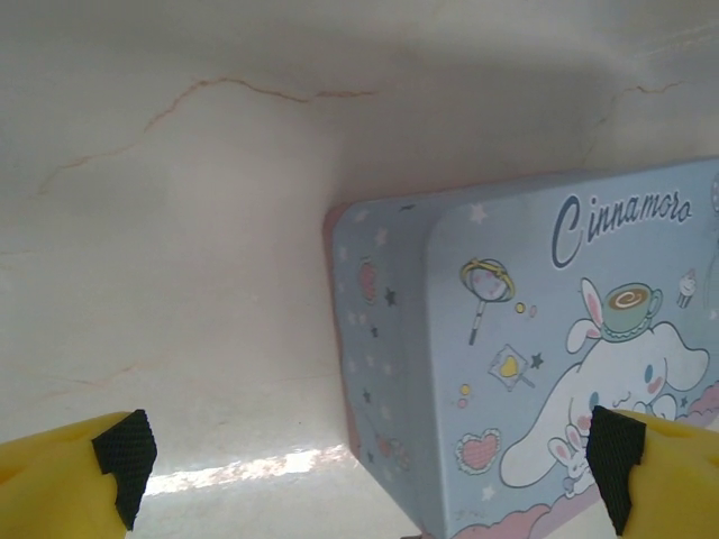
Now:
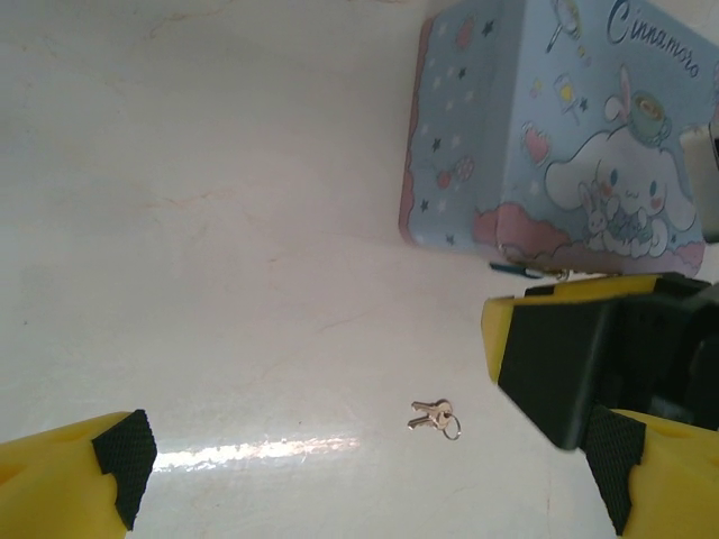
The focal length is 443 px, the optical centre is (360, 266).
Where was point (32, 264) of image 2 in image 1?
out of view
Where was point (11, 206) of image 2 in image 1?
out of view
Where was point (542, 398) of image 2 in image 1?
out of view
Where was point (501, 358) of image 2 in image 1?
out of view
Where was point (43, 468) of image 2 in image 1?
on the gripper
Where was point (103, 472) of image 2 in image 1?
on the gripper
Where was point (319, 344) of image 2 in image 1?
[287, 487]
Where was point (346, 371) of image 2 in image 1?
[322, 509]
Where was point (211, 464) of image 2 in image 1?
out of view
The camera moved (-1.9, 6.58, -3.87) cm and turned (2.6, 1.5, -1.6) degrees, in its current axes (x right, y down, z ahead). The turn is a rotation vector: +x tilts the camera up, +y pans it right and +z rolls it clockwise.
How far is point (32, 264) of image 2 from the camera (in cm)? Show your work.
Match in image 1: out of view, so can't triangulate
Depth ≈ 16.5 cm
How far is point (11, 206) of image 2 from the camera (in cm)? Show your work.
Match in image 1: out of view, so can't triangulate
Depth ≈ 16.0 cm
